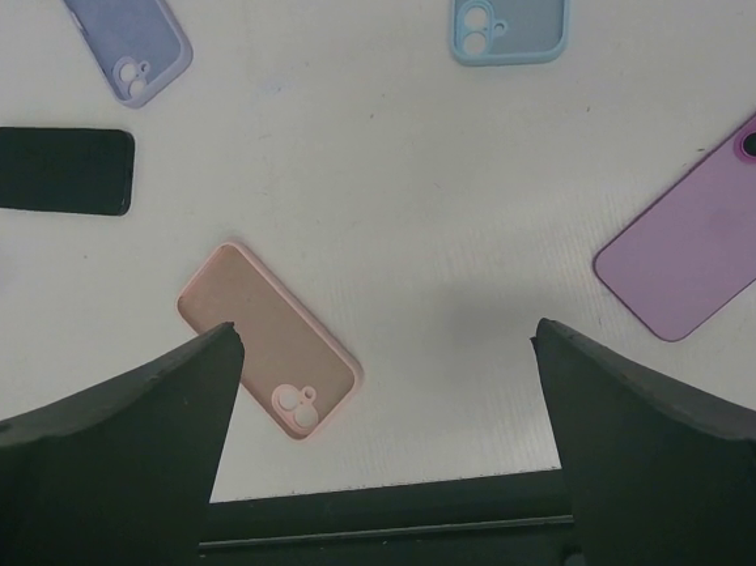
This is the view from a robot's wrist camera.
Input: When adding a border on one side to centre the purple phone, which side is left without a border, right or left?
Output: Left.
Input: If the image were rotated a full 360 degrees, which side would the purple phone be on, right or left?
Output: Right.
